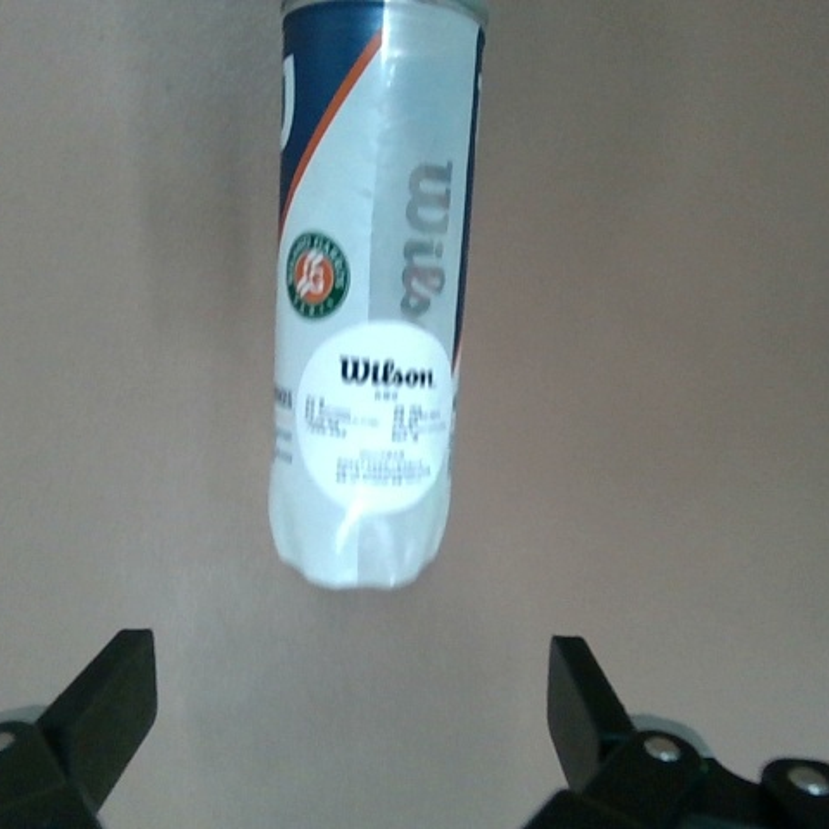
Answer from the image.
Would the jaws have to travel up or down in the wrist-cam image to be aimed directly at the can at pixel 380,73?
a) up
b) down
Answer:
a) up
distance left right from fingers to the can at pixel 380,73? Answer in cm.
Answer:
0.5 centimeters right
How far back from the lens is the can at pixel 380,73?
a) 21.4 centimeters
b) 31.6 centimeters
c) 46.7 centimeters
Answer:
a) 21.4 centimeters
